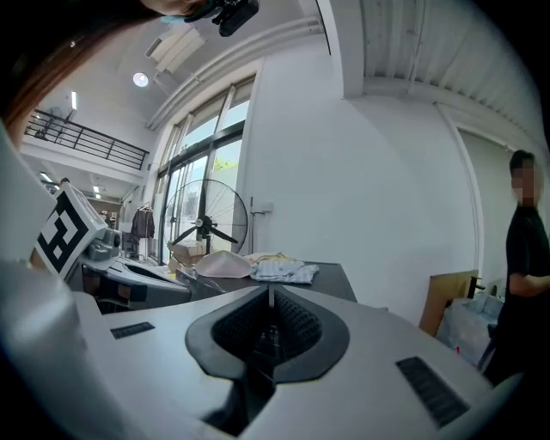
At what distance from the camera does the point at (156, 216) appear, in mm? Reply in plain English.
The point at (156, 216) sits 2588 mm from the camera.
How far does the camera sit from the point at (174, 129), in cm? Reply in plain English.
From the viewpoint of this photo, the point at (174, 129) is 297.9 cm away.
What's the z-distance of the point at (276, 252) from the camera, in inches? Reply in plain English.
In camera coordinates, the point at (276, 252) has a depth of 40.7 in.
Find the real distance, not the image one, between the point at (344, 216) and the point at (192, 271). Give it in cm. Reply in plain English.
The 3D distance between the point at (344, 216) and the point at (192, 271) comes to 94.0 cm.
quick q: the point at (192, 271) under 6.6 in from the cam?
No.
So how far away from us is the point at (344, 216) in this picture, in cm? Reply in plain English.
The distance between the lens and the point at (344, 216) is 86.3 cm.
